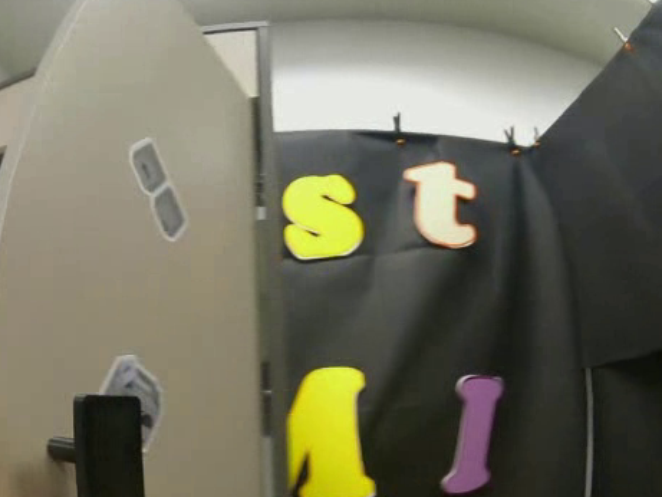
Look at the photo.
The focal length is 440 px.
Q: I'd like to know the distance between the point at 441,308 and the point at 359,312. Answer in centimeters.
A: 18.3 centimeters
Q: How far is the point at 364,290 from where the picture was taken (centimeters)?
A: 91.5 centimeters
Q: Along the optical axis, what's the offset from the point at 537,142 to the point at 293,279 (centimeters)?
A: -26.8 centimeters
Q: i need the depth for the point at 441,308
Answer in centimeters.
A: 91.4 centimeters
